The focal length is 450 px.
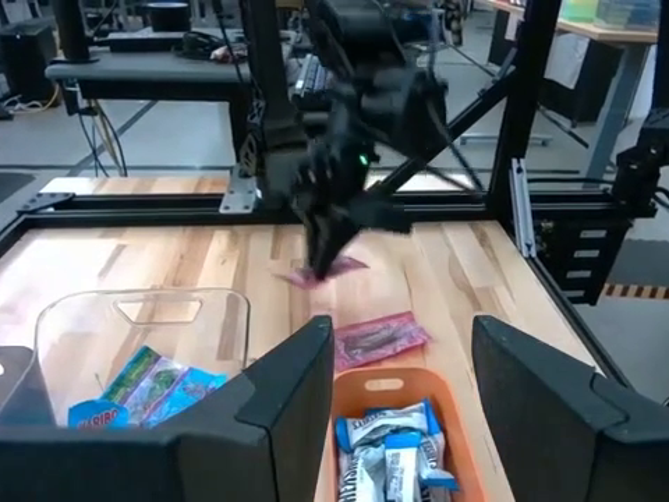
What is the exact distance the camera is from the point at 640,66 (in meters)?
2.078

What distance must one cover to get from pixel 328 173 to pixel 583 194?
0.544 m

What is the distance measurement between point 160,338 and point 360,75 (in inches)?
13.49

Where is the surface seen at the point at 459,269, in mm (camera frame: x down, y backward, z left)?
(26, -610, -171)

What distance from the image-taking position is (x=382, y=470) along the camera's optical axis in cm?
33.1

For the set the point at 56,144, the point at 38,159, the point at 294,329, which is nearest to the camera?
the point at 294,329

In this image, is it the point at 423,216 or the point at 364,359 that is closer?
the point at 364,359

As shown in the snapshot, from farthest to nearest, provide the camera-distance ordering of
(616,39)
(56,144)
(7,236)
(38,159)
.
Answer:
(56,144), (38,159), (616,39), (7,236)

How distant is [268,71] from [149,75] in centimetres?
47.3

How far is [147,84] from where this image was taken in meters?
0.952

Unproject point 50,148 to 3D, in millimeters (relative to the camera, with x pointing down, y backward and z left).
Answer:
(-717, -3279, 1981)

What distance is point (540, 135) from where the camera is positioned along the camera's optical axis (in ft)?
11.765

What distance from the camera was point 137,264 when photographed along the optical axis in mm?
618

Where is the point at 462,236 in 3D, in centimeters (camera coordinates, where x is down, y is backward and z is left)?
(-2.2, -68.1, -19.6)

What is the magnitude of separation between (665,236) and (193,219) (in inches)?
99.67

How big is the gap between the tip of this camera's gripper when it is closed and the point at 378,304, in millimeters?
443

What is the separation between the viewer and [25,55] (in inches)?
153.14

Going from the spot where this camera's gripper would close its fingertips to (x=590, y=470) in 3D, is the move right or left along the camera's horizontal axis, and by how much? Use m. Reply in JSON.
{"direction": "right", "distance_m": 0.017}

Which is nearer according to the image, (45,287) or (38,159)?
(45,287)

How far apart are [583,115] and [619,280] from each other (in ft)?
6.863

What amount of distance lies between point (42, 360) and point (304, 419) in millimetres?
500

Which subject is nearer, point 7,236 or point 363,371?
point 363,371

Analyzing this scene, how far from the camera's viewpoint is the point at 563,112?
363.2 cm

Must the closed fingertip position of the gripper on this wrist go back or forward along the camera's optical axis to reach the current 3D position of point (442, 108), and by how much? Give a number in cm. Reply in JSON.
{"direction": "forward", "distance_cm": 30.2}

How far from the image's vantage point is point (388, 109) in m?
0.395

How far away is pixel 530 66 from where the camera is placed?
594 mm

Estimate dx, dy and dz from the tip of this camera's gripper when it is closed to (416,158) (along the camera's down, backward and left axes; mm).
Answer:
(-106, -309, -59)
